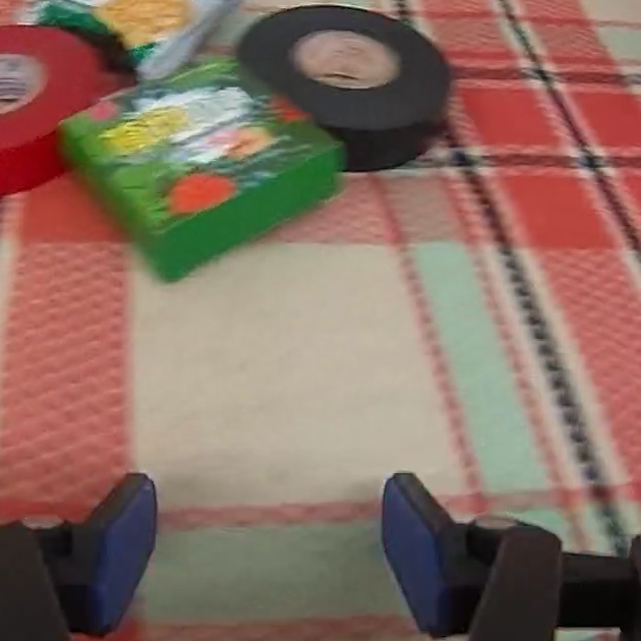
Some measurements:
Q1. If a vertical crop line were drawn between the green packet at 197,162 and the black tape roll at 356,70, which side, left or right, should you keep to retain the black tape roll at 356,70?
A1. right

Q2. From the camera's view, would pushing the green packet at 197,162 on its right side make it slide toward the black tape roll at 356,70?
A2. no

